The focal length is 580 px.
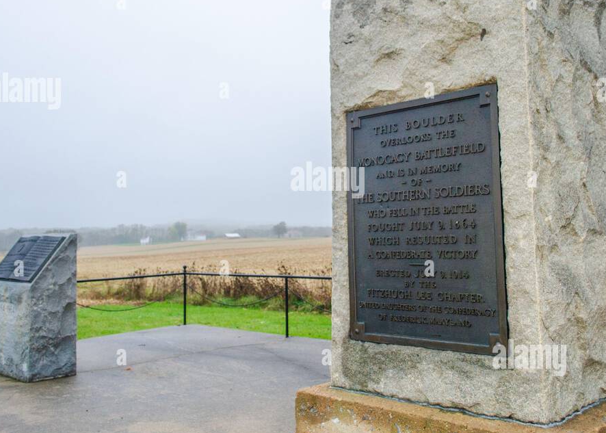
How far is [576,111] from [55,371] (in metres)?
6.03

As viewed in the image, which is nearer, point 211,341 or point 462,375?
point 462,375

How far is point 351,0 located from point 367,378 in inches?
97.2

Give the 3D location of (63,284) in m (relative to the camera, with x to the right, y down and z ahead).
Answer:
(-2.71, 0.77, 6.76)

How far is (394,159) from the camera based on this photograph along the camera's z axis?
12.0 ft

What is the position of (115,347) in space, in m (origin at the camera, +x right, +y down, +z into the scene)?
(-2.77, 1.94, 8.80)

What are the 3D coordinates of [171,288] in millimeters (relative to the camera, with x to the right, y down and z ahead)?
(-3778, 2069, 17006)

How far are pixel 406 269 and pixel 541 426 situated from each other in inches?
44.8

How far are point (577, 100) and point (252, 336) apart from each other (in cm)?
717

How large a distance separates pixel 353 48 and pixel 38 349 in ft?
16.3

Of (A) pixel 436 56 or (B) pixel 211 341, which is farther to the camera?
(B) pixel 211 341

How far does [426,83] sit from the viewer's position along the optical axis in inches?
137

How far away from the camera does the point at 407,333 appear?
3.53 m

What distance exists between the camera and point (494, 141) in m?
3.16

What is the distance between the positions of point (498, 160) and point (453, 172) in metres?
0.30

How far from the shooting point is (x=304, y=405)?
375 cm

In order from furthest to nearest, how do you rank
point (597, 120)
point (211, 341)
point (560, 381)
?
point (211, 341), point (597, 120), point (560, 381)

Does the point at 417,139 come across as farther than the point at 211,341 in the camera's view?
No

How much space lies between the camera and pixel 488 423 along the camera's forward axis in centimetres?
303

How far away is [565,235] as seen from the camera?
323 cm

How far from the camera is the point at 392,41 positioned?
3.61 metres

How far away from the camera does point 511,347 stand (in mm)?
3064

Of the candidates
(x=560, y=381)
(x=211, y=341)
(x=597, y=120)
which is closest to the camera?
(x=560, y=381)
